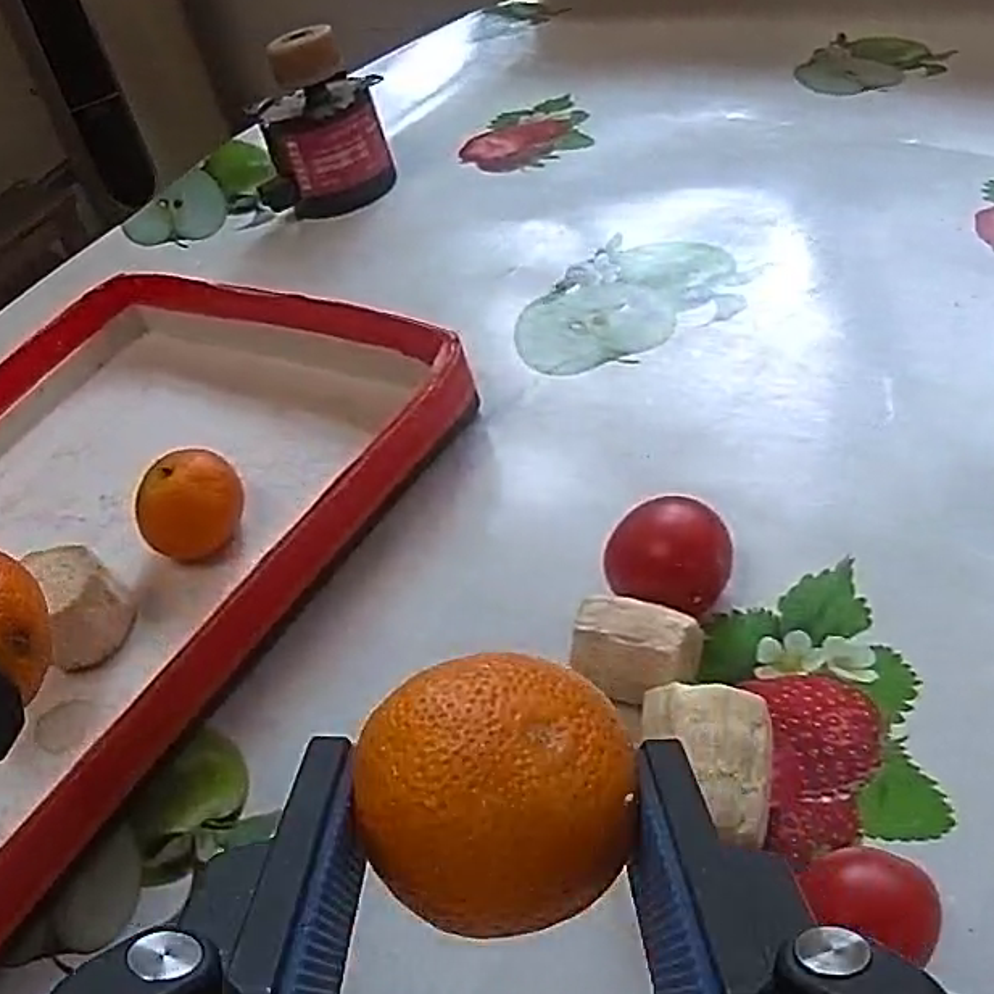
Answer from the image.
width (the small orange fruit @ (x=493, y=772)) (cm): 3.2
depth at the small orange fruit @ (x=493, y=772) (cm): 10.7
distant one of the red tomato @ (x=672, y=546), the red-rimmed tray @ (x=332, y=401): red-rimmed tray
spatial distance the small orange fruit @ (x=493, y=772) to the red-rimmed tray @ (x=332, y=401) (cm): 26.3
